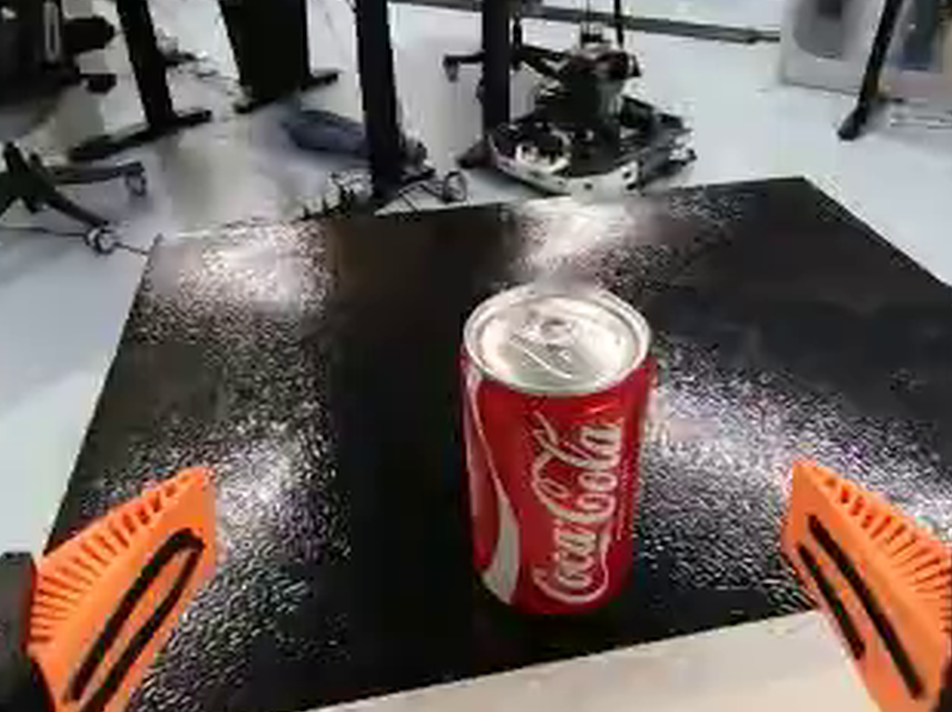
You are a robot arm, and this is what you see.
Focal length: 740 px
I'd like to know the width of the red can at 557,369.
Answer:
5.1 centimetres.
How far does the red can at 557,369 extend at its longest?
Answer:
10.9 centimetres.
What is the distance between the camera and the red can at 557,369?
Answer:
20.5 centimetres.
